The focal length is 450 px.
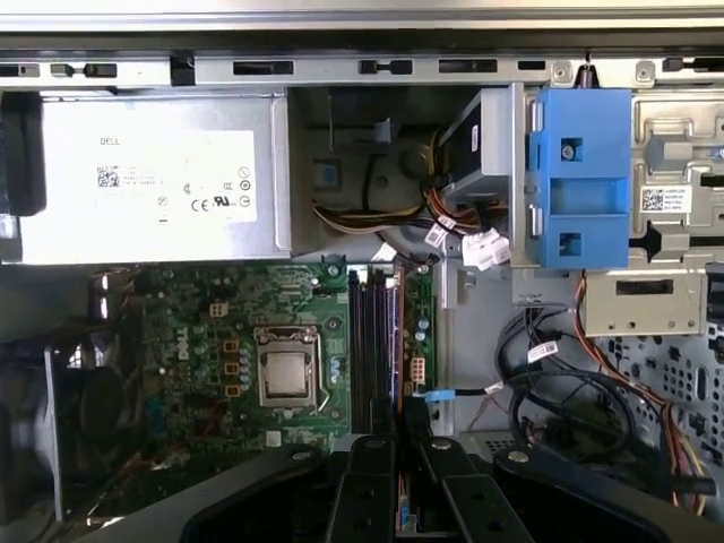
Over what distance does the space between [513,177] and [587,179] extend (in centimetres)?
3.5

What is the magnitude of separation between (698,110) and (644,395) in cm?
19.4

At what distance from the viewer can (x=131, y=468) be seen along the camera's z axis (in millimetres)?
343

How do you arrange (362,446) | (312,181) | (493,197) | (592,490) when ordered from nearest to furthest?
(592,490) < (362,446) < (493,197) < (312,181)

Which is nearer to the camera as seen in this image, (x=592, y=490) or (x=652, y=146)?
(x=592, y=490)

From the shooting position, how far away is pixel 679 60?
0.205 m

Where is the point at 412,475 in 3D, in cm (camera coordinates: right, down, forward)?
(1.3, 5.4, 12.1)

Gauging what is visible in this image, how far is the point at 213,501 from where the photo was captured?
0.086m

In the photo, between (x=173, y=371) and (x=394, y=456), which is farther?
(x=173, y=371)

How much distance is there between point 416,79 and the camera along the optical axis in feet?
0.660

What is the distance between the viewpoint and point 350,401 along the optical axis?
36.8 cm

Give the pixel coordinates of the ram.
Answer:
(397, 341)

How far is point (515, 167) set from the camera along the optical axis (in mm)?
207

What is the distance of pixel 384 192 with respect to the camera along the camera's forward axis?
1.198 ft

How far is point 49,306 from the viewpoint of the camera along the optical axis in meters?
0.253

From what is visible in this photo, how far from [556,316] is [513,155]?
0.220 m

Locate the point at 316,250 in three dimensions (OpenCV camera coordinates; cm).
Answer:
(-3.7, -2.1, 35.8)

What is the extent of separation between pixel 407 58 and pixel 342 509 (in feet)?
0.610
